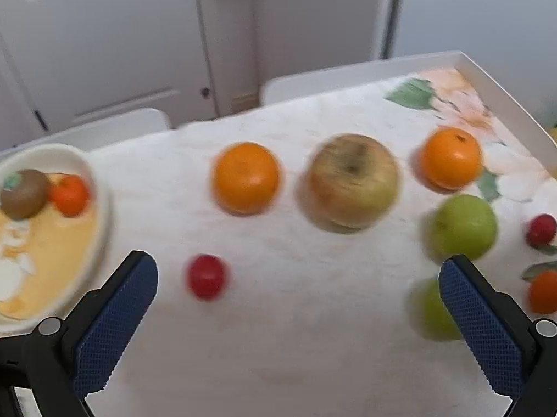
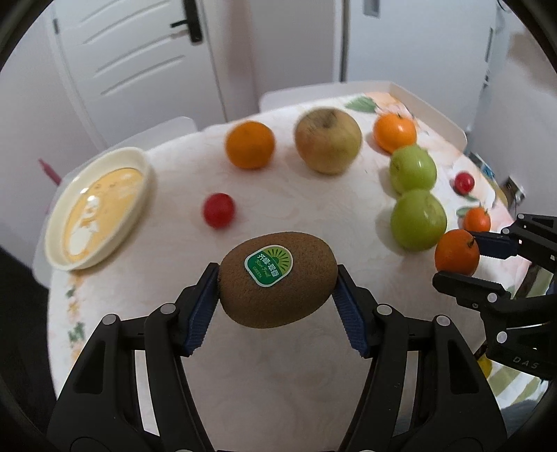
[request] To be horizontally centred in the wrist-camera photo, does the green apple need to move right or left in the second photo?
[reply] left
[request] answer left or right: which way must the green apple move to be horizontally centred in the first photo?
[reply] left
